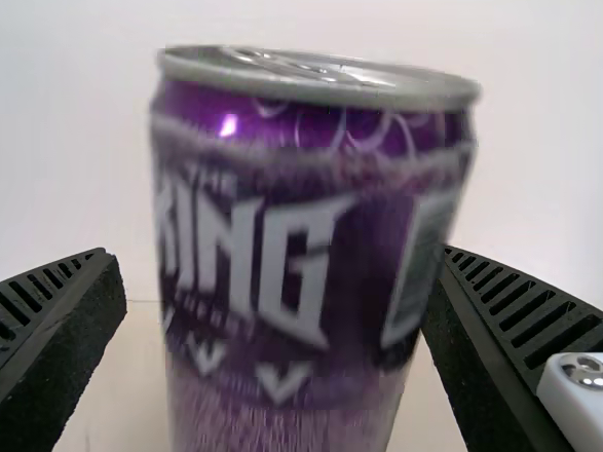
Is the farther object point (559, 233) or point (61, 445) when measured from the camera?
point (559, 233)

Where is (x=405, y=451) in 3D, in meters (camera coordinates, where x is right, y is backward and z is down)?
(0.046, -0.177, 0.100)

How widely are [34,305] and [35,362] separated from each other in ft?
0.067

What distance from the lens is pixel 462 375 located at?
8.4cm

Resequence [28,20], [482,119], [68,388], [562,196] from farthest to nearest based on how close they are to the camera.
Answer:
[562,196] > [482,119] > [28,20] > [68,388]

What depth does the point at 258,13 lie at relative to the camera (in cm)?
18.7

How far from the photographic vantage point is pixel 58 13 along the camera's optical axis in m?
0.179

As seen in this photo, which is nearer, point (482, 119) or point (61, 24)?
point (61, 24)

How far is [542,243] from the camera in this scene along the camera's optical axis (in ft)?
0.851

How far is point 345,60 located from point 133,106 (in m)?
0.109

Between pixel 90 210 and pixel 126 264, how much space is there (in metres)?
0.038

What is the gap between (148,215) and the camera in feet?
0.740

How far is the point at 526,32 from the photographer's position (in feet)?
0.661

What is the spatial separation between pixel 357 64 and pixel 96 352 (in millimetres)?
171

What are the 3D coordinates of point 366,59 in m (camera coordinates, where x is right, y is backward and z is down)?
(0.032, -0.200, -0.084)

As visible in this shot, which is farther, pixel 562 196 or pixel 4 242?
pixel 562 196

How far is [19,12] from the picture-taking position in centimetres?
17.8

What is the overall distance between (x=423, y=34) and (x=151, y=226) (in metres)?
0.178

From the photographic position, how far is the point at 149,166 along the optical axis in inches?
8.42

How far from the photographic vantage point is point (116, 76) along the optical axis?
0.193 m

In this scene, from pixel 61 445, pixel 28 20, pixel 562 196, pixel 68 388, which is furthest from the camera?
pixel 562 196

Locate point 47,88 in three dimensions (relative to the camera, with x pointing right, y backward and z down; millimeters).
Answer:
(-124, -192, -67)

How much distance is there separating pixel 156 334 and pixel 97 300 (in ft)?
0.427
